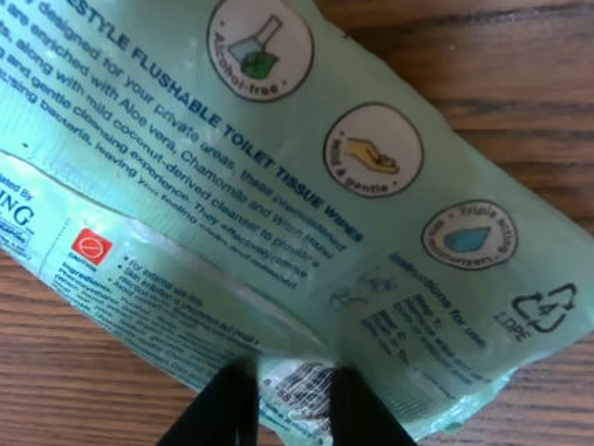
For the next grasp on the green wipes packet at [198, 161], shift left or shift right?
Left.
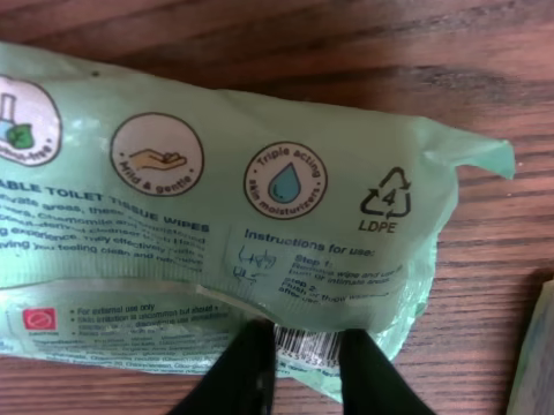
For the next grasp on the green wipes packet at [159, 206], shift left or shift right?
Left.
